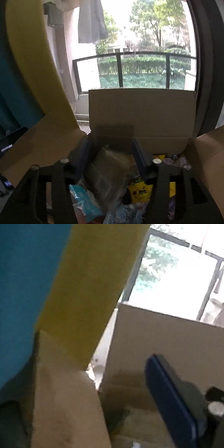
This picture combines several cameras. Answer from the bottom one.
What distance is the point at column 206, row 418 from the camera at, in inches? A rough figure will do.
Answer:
Estimated at 3 inches.
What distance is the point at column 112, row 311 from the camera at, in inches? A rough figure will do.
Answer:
Estimated at 11 inches.
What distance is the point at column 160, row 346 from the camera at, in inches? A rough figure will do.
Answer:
Estimated at 14 inches.
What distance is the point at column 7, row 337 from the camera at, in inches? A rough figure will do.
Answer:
Estimated at 8 inches.
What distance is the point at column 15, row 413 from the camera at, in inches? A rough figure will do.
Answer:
Estimated at 12 inches.
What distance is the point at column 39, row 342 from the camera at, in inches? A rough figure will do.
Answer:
Estimated at 9 inches.
